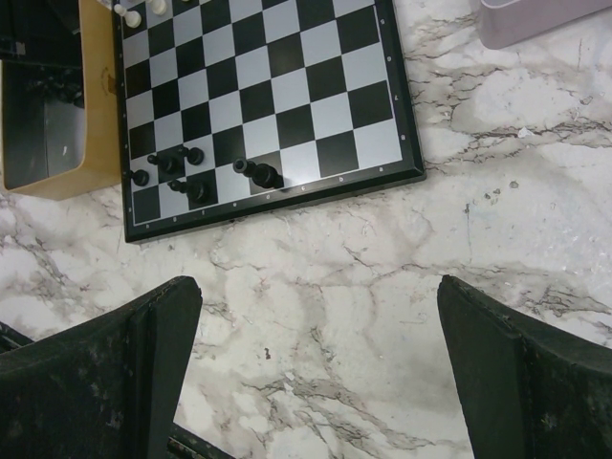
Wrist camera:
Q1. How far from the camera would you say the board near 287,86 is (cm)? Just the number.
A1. 34.3

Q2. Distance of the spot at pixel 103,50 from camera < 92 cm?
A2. Yep.

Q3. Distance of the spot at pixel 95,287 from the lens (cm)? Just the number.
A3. 43.1

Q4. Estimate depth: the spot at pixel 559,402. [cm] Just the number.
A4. 6.6

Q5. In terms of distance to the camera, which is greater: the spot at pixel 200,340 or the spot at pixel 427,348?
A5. spot at pixel 200,340

